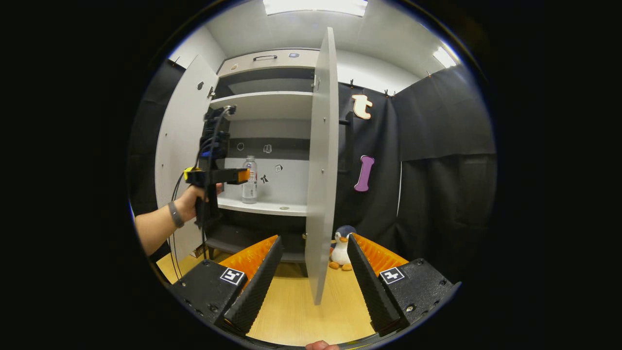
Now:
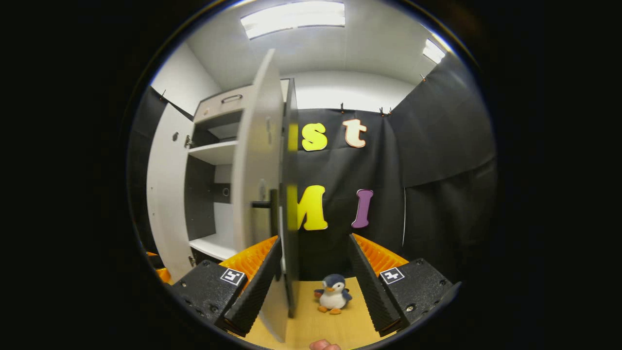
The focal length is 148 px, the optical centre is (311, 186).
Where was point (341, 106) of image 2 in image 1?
[351, 82]
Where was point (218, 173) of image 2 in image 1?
[232, 128]
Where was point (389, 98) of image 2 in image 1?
[394, 83]
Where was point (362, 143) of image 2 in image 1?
[368, 116]
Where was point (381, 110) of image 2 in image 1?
[386, 91]
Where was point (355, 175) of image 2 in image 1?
[359, 143]
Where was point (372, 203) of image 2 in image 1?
[373, 170]
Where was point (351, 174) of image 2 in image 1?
[356, 141]
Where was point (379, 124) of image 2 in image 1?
[383, 103]
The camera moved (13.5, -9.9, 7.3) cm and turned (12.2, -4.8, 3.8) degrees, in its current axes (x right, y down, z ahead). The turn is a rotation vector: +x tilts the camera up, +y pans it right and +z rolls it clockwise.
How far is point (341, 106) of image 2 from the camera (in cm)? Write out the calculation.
In image 1: (351, 82)
Lens distortion: too large to triangulate
Estimated depth ≈ 110.8 cm
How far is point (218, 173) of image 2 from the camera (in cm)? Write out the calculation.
In image 1: (232, 128)
Lens distortion: too large to triangulate
Estimated depth ≈ 71.0 cm
